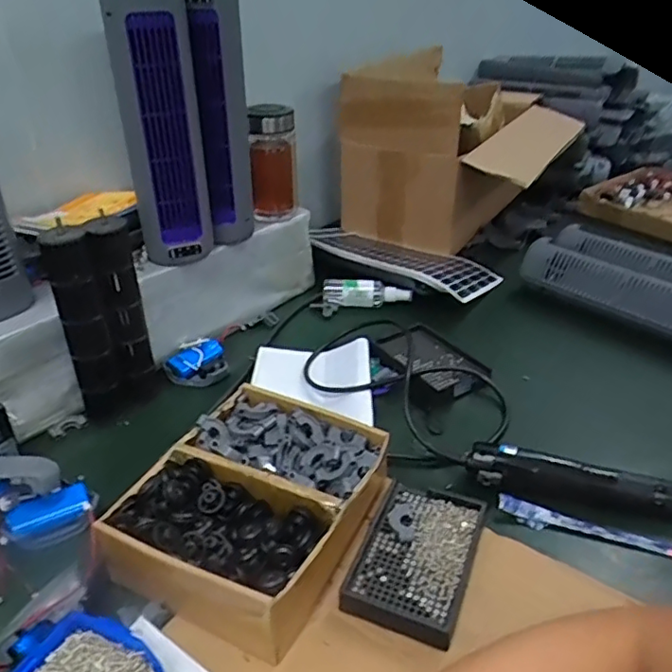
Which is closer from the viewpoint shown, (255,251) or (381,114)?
(255,251)

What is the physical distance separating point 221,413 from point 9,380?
23.0 cm

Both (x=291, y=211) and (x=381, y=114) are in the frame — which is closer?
(x=291, y=211)

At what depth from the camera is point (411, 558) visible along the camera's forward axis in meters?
0.504

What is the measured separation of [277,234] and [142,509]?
0.485m

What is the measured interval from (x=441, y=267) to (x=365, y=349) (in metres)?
0.271

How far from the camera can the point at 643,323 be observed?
86.9 centimetres

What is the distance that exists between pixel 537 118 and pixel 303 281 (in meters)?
0.409

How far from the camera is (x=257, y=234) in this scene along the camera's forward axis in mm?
831

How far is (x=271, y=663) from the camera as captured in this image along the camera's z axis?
1.447 feet

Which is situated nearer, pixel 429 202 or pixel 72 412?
pixel 72 412

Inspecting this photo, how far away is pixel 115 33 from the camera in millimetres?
612

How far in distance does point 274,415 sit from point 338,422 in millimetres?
62

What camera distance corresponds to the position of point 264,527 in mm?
503

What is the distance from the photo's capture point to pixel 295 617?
471mm

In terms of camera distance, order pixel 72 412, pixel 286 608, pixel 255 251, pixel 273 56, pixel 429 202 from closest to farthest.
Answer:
pixel 286 608
pixel 72 412
pixel 255 251
pixel 429 202
pixel 273 56

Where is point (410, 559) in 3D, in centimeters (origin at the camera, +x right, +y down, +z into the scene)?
(6.2, 18.8, 50.3)

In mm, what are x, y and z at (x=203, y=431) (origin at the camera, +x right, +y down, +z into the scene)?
(-123, 88, 554)

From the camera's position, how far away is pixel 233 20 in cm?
67.5

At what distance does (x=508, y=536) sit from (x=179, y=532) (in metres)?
0.292

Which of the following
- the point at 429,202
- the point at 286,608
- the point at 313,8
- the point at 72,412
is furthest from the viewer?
the point at 313,8

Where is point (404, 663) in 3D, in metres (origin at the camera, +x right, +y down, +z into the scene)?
(0.051, 0.243, 0.444)

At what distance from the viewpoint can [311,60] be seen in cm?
157.7
